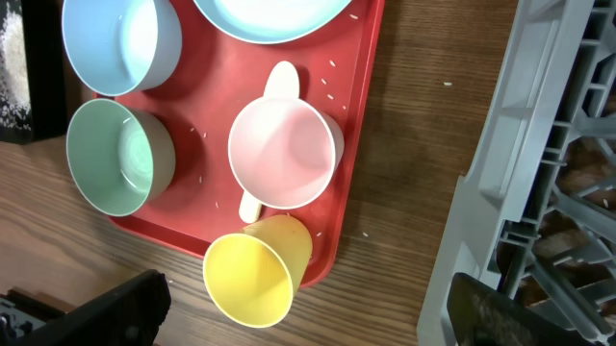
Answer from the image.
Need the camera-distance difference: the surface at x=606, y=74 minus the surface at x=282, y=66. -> -7.2 centimetres
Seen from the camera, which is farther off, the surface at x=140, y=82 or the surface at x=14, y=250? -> the surface at x=14, y=250
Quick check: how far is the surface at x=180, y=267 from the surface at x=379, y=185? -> 25.5 centimetres
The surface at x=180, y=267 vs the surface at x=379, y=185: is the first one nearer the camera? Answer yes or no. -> no
